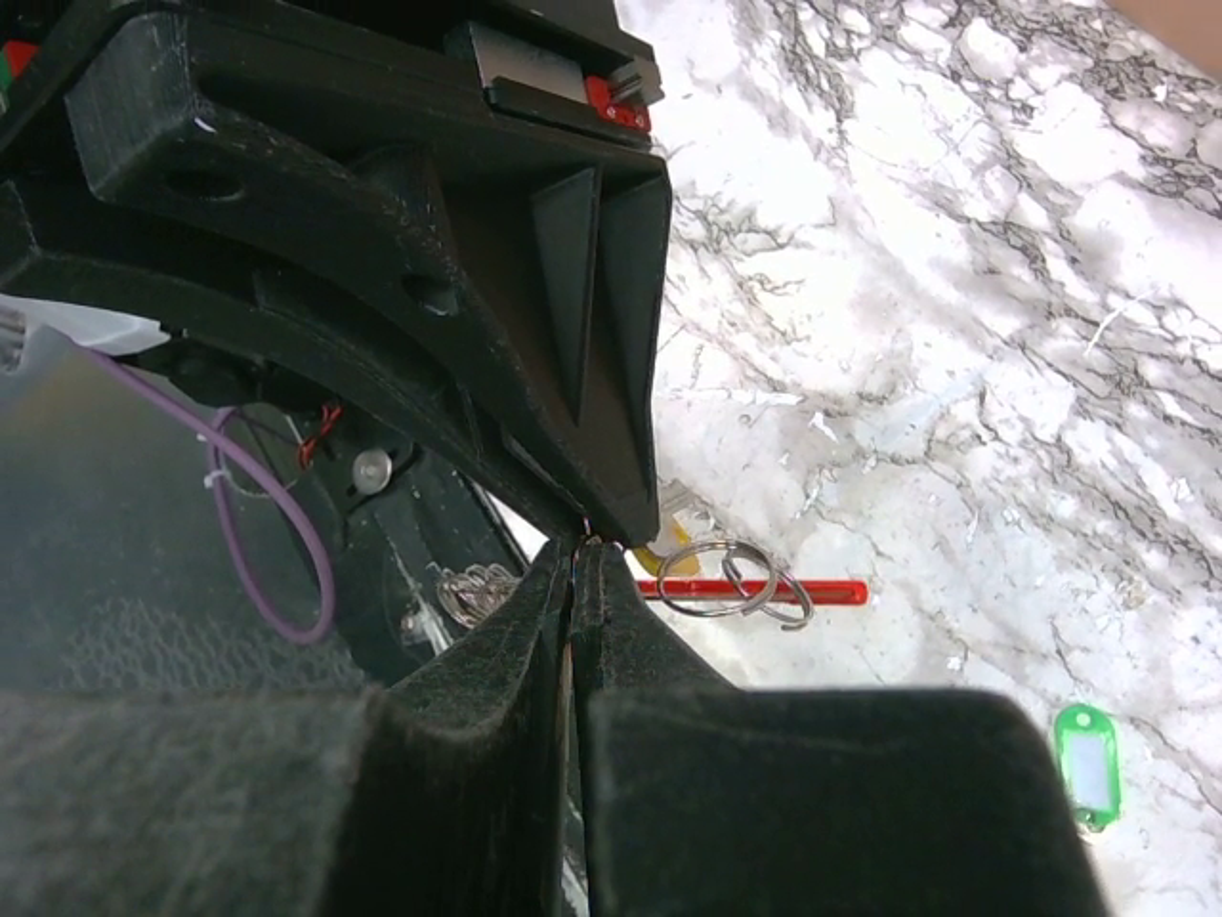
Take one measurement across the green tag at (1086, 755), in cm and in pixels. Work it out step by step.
Physical size: about 5.0 cm
Opposite edges: (1081, 706), (1095, 830)
Apparent size = sqrt((1095 - 1081)^2 + (830 - 706)^2) = 125 px
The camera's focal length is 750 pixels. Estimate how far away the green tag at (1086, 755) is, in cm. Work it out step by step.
Depth = focal length * physical size / apparent size = 750 * 5.0 / 125 = 30.0 cm
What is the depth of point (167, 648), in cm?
52.4
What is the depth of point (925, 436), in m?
0.368
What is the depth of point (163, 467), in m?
0.556
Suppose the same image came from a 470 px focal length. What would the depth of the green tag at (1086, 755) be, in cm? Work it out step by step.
Depth = focal length * physical size / apparent size = 470 * 5.0 / 125 = 18.8 cm
